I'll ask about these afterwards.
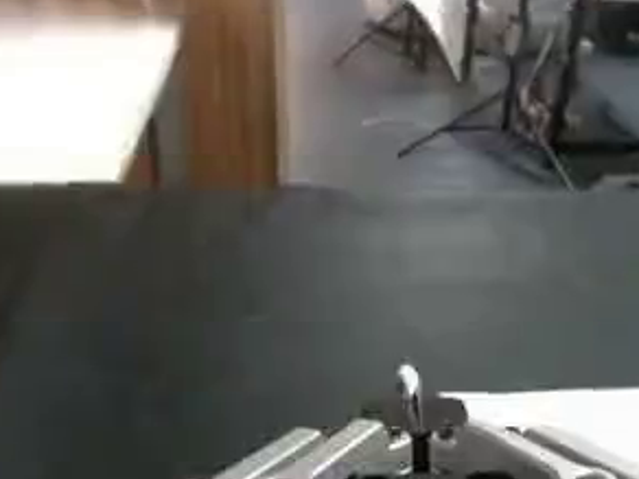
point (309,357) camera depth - 393 mm.
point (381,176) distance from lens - 2525 mm.
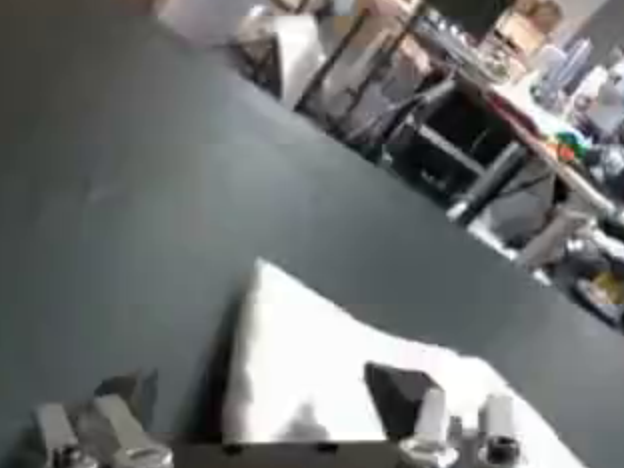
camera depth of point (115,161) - 337 mm.
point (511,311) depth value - 559 mm.
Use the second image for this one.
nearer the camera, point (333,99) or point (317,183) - Point (317,183).
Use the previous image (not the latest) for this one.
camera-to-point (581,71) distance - 3544 mm.
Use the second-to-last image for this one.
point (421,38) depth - 3717 mm.
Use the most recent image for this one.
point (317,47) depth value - 3595 mm.
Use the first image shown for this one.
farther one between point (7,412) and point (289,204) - Point (289,204).
